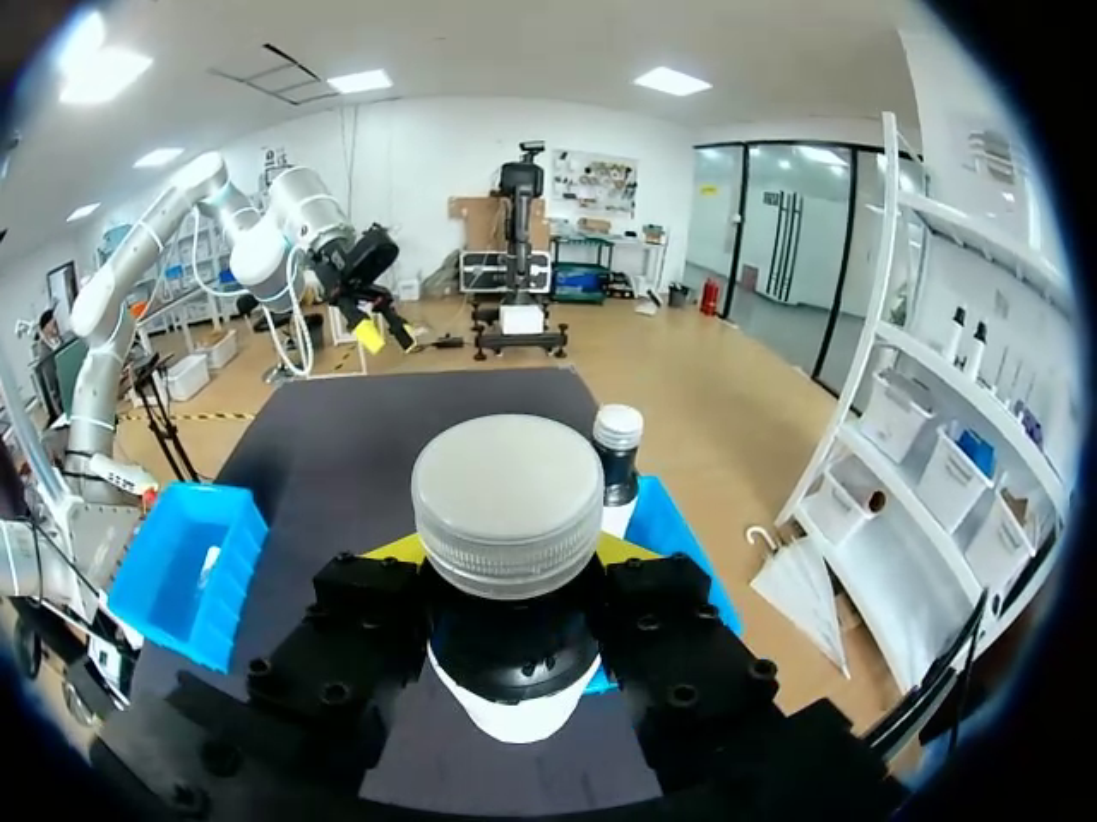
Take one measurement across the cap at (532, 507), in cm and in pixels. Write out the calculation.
Real span ≈ 4.3 cm
Edge pixels: (413, 507), (602, 507)
Apparent span = 602 - 413 = 189 px
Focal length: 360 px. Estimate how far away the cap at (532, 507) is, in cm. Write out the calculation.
Depth = focal length × real span / apparent span = 360 × 4.3 / 189 = 8.2 cm
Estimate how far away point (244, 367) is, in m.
2.34
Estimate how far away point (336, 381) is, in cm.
71.4
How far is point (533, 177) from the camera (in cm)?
217.5
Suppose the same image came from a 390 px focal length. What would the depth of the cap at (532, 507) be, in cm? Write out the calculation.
Depth = focal length × real span / apparent span = 390 × 4.3 / 189 = 8.9 cm
